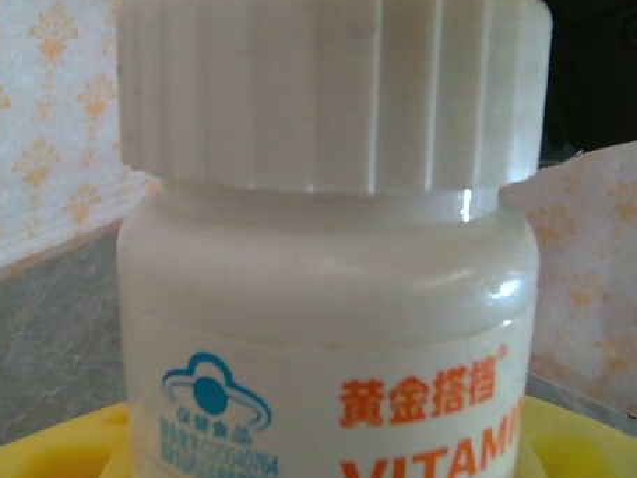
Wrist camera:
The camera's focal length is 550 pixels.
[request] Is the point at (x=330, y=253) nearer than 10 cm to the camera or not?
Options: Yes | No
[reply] Yes
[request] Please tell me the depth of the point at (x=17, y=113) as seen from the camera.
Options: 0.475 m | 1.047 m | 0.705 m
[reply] 0.475 m
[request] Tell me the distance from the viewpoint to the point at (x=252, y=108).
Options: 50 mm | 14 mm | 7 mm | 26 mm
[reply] 50 mm
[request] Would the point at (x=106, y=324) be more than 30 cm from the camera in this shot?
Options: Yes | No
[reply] Yes
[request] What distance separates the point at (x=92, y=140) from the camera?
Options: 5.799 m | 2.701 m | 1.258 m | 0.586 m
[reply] 0.586 m
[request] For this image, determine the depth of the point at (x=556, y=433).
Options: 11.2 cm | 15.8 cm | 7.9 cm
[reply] 7.9 cm
